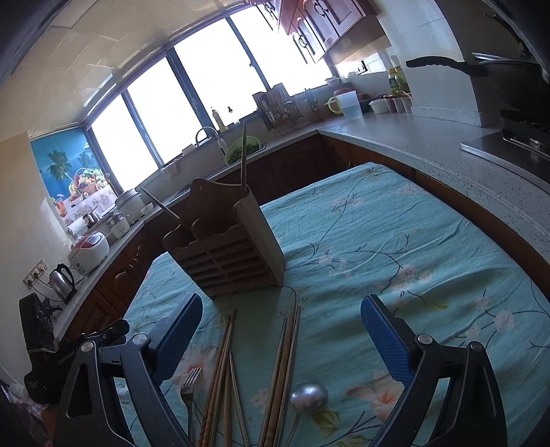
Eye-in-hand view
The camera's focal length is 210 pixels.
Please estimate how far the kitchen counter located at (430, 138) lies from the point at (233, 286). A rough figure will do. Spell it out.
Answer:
fifty-two centimetres
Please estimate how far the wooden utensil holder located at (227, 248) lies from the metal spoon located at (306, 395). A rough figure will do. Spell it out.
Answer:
nineteen centimetres
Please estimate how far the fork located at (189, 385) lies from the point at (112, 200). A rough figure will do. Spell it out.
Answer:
two hundred thirty-one centimetres
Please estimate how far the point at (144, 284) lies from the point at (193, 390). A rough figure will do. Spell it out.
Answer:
forty centimetres
